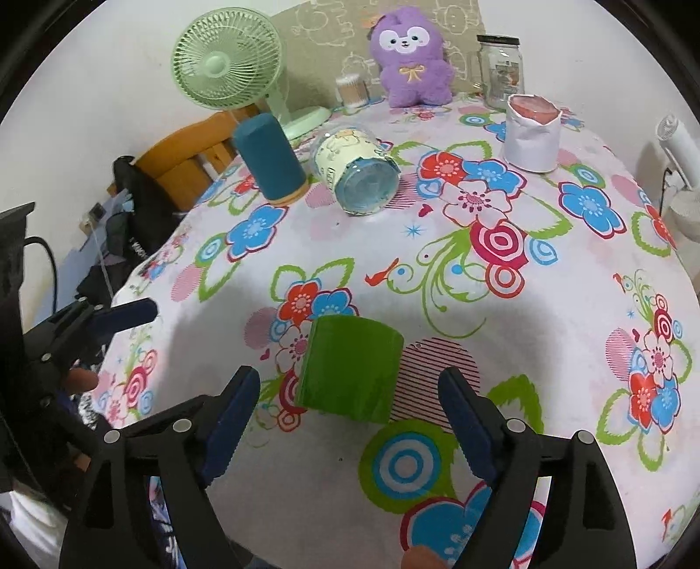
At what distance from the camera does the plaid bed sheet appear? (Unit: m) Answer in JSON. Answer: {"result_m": null}
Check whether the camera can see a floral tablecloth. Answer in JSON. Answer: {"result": true}
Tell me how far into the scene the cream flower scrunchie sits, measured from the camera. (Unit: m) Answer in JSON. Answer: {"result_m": null}
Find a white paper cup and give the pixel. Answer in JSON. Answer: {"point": [532, 134]}
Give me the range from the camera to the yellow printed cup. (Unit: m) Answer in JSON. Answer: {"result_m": 0.203}
